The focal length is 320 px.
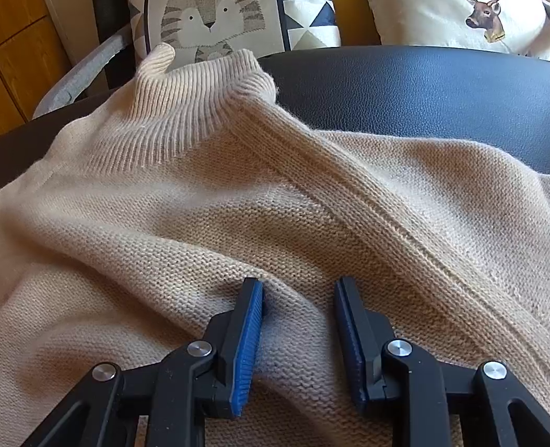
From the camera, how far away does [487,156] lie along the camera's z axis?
14.2 centimetres

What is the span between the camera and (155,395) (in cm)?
6.7

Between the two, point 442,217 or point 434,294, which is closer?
point 434,294

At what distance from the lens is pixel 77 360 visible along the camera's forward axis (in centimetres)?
11.6

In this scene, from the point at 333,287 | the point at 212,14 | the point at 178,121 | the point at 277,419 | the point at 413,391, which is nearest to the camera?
the point at 413,391

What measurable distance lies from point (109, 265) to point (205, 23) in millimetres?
659

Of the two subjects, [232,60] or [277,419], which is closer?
[277,419]

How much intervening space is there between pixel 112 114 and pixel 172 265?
0.20 meters

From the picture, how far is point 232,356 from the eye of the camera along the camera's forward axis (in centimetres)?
8.3

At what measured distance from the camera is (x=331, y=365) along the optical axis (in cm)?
9.9

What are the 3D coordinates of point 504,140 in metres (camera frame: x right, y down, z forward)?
(0.157, -0.056, 0.174)

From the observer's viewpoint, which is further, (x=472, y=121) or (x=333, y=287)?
(x=472, y=121)

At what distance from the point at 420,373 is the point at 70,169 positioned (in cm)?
26.9

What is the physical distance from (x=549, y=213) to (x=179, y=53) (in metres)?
0.74

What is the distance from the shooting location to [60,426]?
5.4 cm

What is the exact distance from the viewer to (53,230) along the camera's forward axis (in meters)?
0.16

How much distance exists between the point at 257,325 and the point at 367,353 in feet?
0.14

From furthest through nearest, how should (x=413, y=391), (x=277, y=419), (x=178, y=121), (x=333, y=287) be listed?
(x=178, y=121)
(x=333, y=287)
(x=277, y=419)
(x=413, y=391)

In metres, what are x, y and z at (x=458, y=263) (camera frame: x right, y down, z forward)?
(0.071, 0.016, 0.109)

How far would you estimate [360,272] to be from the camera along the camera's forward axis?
124 millimetres

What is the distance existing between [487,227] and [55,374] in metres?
0.22

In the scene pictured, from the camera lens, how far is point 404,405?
0.06 metres

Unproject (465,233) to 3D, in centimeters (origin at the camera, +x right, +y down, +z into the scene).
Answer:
(8.5, 0.5, 12.5)
